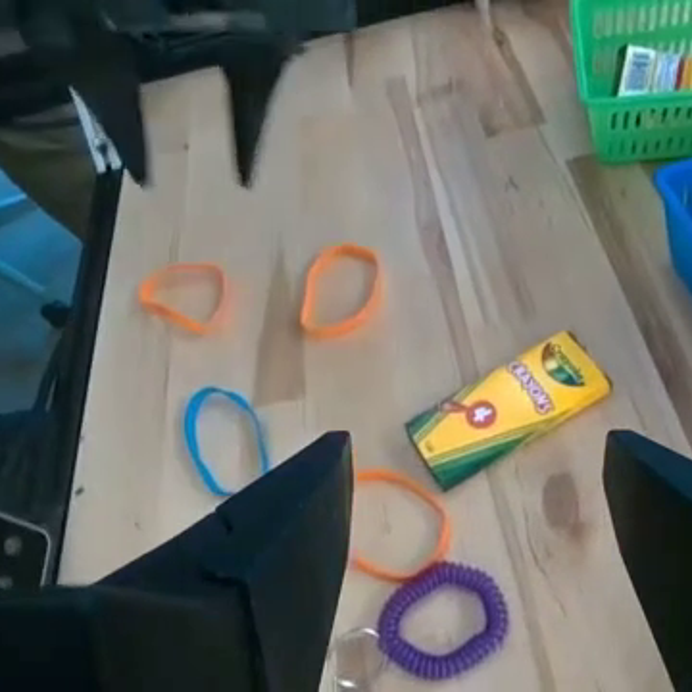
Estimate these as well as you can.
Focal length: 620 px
What's the actual width across the yellow crayon box at (544, 387) (m)?
Answer:
0.039 m
The yellow crayon box at (544, 387) — how long is it (m)?
Answer:
0.096 m
Find which of the purple coil at (421, 664) and the yellow crayon box at (544, 387) lies farther from the camera.
Answer:
the yellow crayon box
what is distance between the yellow crayon box at (544, 387) and the purple coil at (421, 664)
I need it in m.
Answer:
0.136 m
